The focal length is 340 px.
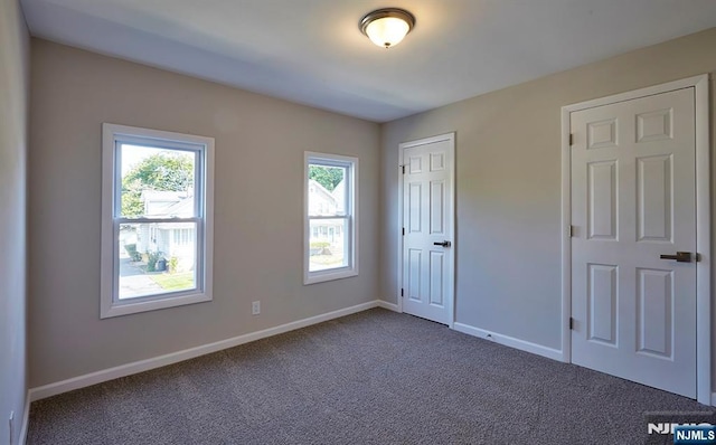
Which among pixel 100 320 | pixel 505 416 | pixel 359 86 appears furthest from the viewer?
pixel 359 86

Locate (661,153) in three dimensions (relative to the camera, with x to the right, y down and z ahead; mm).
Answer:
(2238, -507, 2527)

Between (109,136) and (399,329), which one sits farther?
(399,329)

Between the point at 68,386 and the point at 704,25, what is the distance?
5.09 m

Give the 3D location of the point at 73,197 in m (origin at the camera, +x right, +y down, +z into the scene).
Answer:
(-2.12, -0.19, 2.55)

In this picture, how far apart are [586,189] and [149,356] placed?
395 centimetres

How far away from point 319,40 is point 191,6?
0.83 metres

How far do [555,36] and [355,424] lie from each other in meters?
2.93

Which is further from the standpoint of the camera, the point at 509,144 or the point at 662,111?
the point at 509,144

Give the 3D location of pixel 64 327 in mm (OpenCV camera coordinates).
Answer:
(-2156, 768, 2518)

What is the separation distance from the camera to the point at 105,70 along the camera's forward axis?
267cm

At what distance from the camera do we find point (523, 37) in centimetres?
241

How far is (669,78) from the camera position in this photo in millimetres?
2490

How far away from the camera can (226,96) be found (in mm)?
3322

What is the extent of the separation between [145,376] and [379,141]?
367cm

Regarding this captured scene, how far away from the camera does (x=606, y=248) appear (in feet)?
9.17

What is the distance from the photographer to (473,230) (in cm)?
370

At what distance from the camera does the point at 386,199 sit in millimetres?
4695

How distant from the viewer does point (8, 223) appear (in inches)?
66.0

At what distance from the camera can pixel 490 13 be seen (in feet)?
6.95

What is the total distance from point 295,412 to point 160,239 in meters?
1.89

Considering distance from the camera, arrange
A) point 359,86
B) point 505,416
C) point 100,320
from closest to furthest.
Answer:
point 505,416, point 100,320, point 359,86

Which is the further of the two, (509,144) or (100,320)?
(509,144)
